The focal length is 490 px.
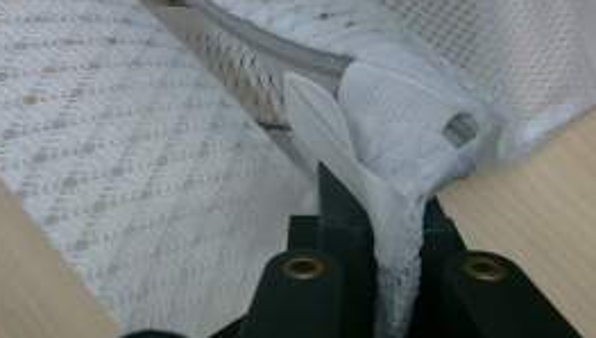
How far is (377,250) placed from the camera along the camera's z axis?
0.08 meters

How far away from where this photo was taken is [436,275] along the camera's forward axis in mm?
78

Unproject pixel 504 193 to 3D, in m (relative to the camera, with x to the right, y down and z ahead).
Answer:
(0.139, 0.017, 0.325)

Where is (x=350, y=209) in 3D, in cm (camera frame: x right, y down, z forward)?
(0.9, 0.7, 8.9)

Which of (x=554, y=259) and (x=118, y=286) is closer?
(x=118, y=286)

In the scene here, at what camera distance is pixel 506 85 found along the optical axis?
1.107 ft

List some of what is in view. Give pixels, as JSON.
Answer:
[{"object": "mesh", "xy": [386, 216]}, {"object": "zipper track", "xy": [227, 23]}]

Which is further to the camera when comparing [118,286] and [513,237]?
[513,237]

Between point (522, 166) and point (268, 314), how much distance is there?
1.022 feet

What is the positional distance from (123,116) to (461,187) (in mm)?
239

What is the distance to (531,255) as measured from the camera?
31.8 cm

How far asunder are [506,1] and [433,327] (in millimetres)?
336

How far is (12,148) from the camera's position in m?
0.13

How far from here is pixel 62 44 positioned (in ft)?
0.50

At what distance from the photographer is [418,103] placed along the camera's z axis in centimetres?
12.4

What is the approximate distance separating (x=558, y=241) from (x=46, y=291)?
321 millimetres

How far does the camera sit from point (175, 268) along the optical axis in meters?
0.14

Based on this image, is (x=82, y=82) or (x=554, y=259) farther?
(x=554, y=259)
